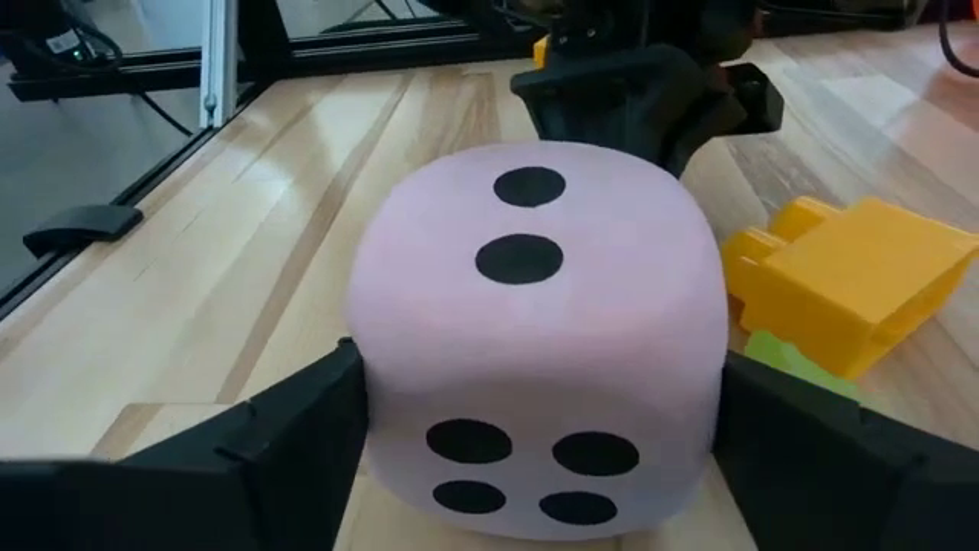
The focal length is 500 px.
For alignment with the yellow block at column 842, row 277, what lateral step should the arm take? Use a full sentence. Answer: Measured left/right from the fingertips, the yellow block at column 842, row 277 sits 10.0 cm to the right.
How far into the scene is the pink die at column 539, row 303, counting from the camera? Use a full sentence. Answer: The distance from the camera to the pink die at column 539, row 303 comes out to 8.4 cm.
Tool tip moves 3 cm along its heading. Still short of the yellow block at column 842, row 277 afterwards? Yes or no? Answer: yes
